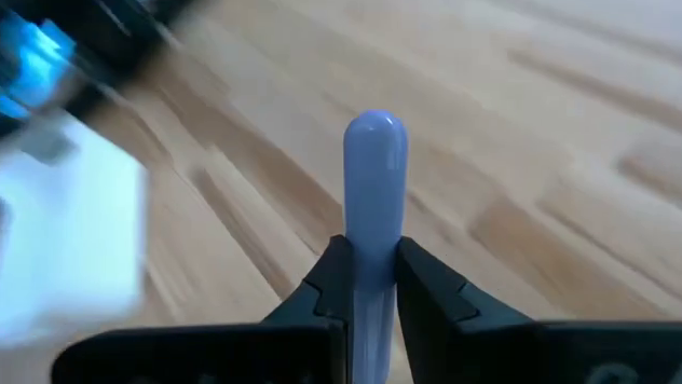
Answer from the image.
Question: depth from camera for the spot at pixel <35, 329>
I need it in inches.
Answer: Somewhere near 11 inches.

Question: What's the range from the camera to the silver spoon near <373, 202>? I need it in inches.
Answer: It's roughly 4 inches from the lens.

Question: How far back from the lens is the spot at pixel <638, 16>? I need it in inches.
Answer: Maybe 10 inches.

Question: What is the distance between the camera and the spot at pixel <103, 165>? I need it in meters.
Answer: 0.35 meters or so.

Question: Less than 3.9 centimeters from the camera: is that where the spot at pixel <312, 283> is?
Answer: no

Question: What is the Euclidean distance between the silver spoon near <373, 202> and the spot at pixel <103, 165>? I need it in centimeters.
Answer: Roughly 35 centimeters in a straight line.

